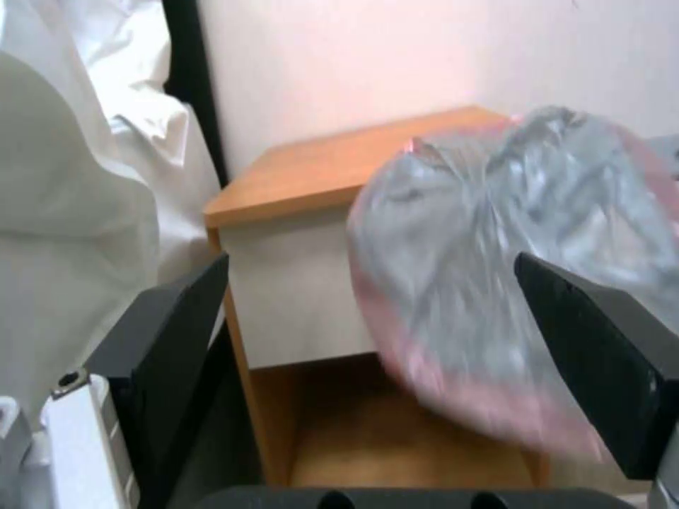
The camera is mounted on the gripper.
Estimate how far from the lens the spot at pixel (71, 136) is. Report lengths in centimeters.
roughly 18.2 centimeters
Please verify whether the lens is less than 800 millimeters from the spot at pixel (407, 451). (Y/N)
Y
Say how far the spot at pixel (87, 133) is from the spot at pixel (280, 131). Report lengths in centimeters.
roughly 51.0 centimeters
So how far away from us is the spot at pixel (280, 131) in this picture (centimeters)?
roughly 68.3 centimeters
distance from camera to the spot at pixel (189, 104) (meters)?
roughly 0.627 meters
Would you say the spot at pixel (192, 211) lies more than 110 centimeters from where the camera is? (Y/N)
N
